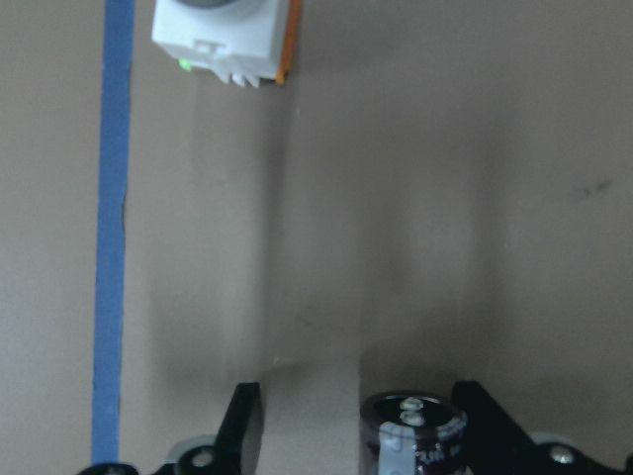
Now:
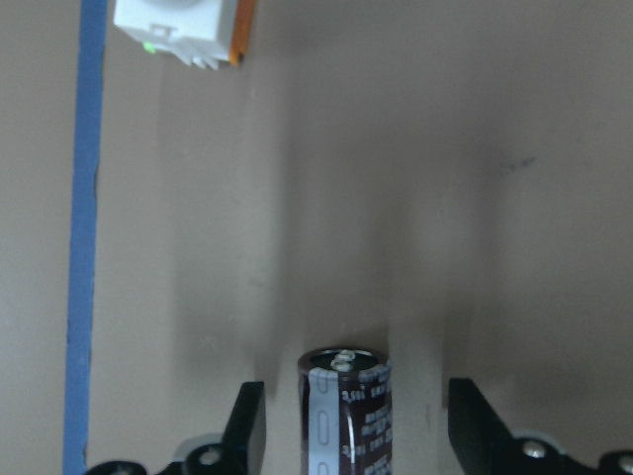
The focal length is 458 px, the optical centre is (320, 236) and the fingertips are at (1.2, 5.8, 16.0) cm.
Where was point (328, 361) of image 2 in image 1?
[397, 412]
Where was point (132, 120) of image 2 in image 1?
[163, 144]
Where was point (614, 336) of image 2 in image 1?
out of view
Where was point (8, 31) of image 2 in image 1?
[24, 46]
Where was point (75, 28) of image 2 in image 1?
[99, 43]
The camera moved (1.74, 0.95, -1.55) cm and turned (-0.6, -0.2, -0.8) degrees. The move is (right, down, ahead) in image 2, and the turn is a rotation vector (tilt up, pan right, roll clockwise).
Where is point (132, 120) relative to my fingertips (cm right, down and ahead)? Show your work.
Same point in image 1: (163, 144)
Lens distortion: small
Without the rotation = (163, 144) rotated by (0.6, 0.2, 0.8) degrees = (166, 137)
Shift in x = 166 - 132 = 34 px
Pixels from centre = 166 - 320 = -154 px
Depth = (focal length * move right - pixels from centre * move ahead) / shift = (458 * 1.74 - (-154) * (-1.55)) / 34 = (796.92 - 238.7) / 34 = 558.22 / 34 = 16.4 cm
Right of the camera = (x - centre x) * depth / focal length = (132 - 320) * 16.4 / 458 = -6.7 cm
Down from the camera = (y - centre y) * depth / focal length = (120 - 236) * 16.4 / 458 = -4.2 cm
From the fingertips = (right, down, depth) - fingertips = (-6.7, -4.2, 16.4) - (1.2, 5.8, 16.0) = (-7.9, -10.0, 0.4) cm
Between the fingers? no
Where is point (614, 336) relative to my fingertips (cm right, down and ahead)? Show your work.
Same point in image 1: out of view, so can't triangulate
Depth by eye: about 15.5 cm
Right of the camera = (x - centre x) * depth / focal length = (614 - 320) * 15.5 / 458 = 9.9 cm
Down from the camera = (y - centre y) * depth / focal length = (336 - 236) * 15.5 / 458 = 3.4 cm
From the fingertips = (right, down, depth) - fingertips = (9.9, 3.4, 15.5) - (1.2, 5.8, 16.0) = (8.7, -2.4, -0.5) cm
Between the fingers? no
